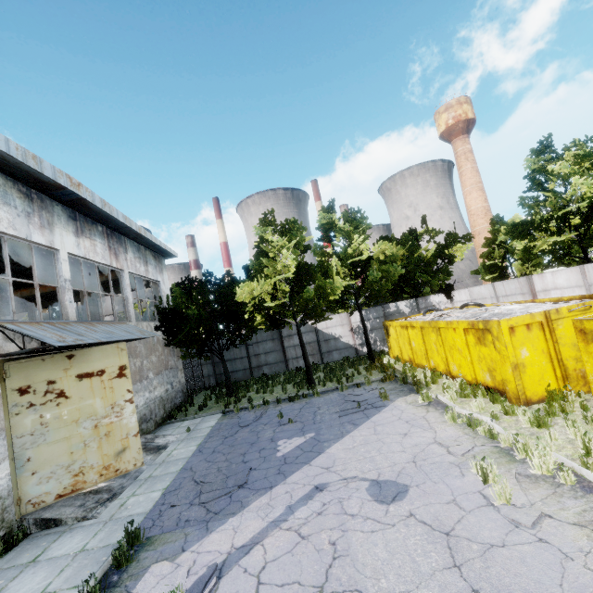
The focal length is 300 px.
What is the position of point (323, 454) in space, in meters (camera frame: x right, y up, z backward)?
(0.77, -4.46, -8.38)

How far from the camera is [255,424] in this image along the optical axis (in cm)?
1223

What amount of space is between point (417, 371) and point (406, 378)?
2.29 meters

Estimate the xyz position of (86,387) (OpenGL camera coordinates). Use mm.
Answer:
(-6116, -2660, -8641)

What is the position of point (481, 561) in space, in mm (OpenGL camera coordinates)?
(2601, -3735, -4172)

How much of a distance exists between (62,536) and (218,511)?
3.79 m

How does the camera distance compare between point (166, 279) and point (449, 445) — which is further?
point (166, 279)

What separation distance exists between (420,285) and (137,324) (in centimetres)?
2137

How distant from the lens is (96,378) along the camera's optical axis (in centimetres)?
882

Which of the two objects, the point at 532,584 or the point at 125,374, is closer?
the point at 532,584

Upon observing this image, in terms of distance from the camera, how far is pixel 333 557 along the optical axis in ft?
15.6

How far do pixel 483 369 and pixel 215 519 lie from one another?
9.44 m

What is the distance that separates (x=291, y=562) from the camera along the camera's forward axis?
482 cm

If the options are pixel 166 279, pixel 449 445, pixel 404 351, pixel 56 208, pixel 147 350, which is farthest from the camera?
pixel 166 279

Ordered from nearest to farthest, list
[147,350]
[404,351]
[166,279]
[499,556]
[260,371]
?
[499,556] → [147,350] → [404,351] → [166,279] → [260,371]

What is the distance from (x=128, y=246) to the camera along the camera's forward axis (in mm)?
15578

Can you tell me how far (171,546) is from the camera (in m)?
5.82

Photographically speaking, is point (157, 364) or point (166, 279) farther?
point (166, 279)

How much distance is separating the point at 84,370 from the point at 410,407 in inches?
420

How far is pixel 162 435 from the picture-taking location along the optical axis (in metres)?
12.9

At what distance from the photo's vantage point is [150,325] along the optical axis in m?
16.3

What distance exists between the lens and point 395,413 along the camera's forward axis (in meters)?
10.3

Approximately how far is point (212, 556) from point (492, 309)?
1234 centimetres
